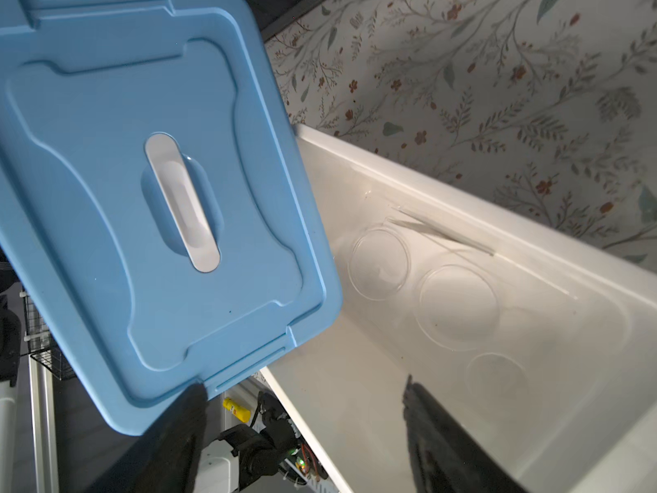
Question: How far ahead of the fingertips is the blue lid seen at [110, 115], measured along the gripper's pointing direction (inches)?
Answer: 5.2

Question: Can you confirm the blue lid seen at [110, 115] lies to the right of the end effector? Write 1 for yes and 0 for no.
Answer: 0

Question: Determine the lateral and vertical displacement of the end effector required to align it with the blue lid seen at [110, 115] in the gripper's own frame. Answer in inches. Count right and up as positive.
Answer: (-4.8, 2.9)

